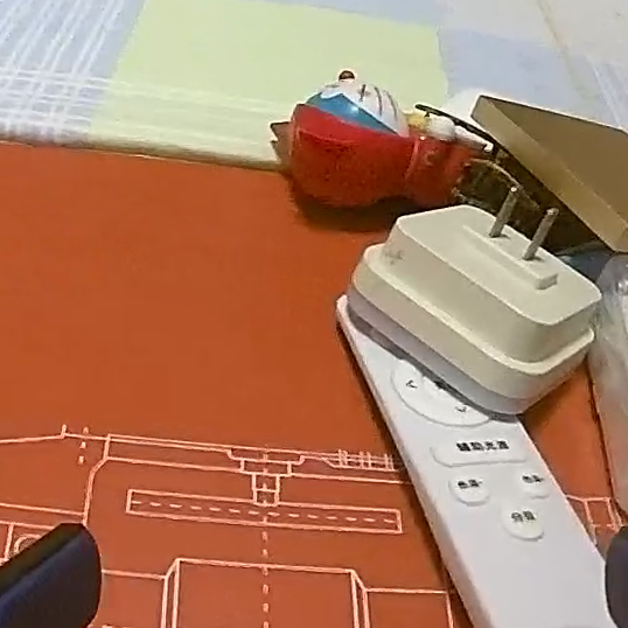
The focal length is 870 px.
Which way, left or right, should the flat gold box at x=612, y=167 be dragged across the image to reach the white remote?
Left.
quick one: does the flat gold box at x=612, y=167 move right or left to get to the white two-prong adapter?
Left.
Seen from the camera, does the flat gold box at x=612, y=167 have to move closer or farther to get over to the white remote?
Closer.
is the white two-prong adapter too wide for a gripper opening of 5 centimetres?
Yes.
which way does the white two-prong adapter move in the image to get to the flat gold box at x=612, y=167, up or down?
Up.
